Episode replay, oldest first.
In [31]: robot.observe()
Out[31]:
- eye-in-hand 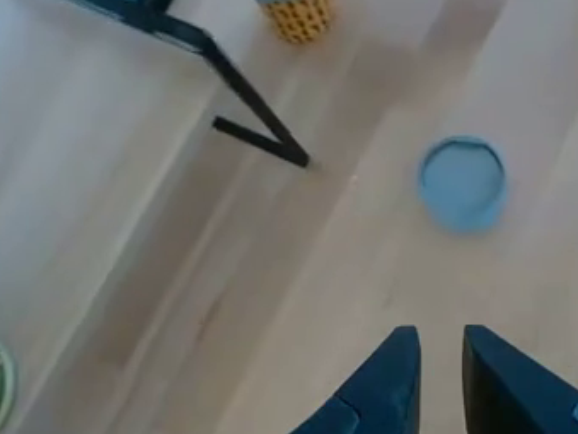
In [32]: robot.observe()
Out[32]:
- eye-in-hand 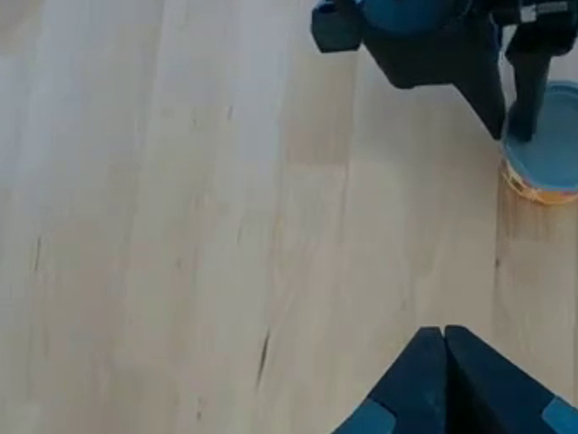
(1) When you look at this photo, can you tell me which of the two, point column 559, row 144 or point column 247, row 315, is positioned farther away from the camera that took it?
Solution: point column 247, row 315
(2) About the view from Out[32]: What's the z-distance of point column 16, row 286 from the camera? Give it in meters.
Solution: 0.405
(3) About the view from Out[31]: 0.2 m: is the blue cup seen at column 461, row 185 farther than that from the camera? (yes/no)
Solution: Yes.
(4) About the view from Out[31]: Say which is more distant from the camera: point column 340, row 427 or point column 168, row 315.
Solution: point column 168, row 315
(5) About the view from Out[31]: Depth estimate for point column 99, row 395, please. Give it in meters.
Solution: 0.470
